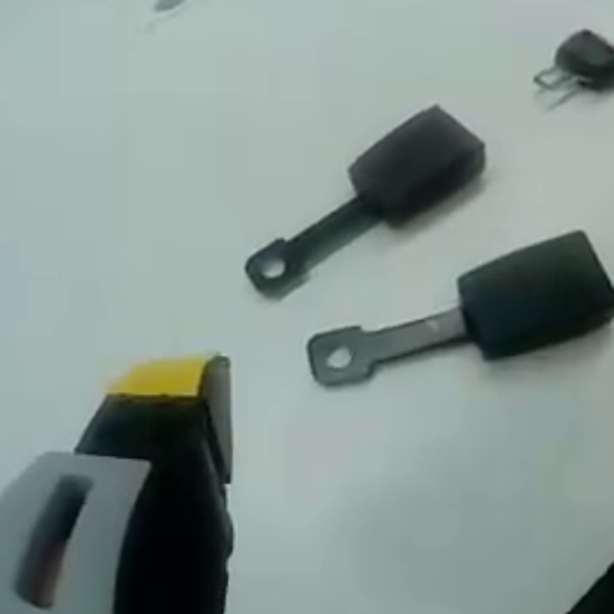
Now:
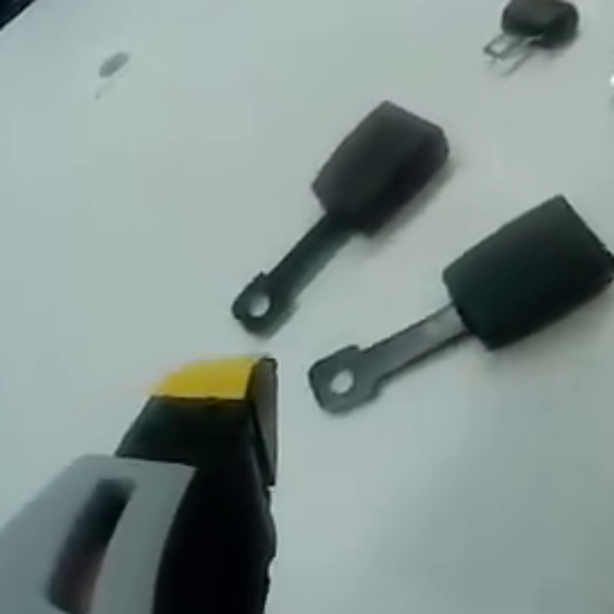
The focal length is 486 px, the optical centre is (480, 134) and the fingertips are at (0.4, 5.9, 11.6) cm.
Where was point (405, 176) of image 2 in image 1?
[439, 179]
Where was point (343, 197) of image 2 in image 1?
[377, 185]
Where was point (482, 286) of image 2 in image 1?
[493, 298]
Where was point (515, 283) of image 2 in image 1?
[523, 302]
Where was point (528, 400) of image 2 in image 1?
[514, 413]
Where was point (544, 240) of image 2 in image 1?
[559, 269]
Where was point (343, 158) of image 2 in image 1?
[385, 149]
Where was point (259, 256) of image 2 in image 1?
[282, 222]
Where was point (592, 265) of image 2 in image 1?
[597, 301]
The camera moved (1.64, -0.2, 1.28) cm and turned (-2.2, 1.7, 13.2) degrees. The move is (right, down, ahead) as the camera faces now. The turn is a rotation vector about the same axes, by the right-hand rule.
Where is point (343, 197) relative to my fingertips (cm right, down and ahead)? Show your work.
Same point in image 1: (377, 185)
Lens distortion: too large to triangulate
Estimated depth ≈ 25.0 cm
Right of the camera ≈ -7.3 cm
Down from the camera ≈ 3.3 cm
From the fingertips = (right, down, depth) - fingertips = (-7.3, 3.3, 25.0) - (0.4, 5.9, 11.6) = (-7.7, -2.6, 13.4) cm
If I closed now, would that point be between the fingertips? no
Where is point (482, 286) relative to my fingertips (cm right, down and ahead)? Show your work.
Same point in image 1: (493, 298)
Lens distortion: too large to triangulate
Estimated depth ≈ 21.1 cm
Right of the camera ≈ 0.1 cm
Down from the camera ≈ 6.8 cm
From the fingertips = (right, down, depth) - fingertips = (0.1, 6.8, 21.1) - (0.4, 5.9, 11.6) = (-0.3, 0.9, 9.5) cm
If I closed now, would that point be between the fingertips? no
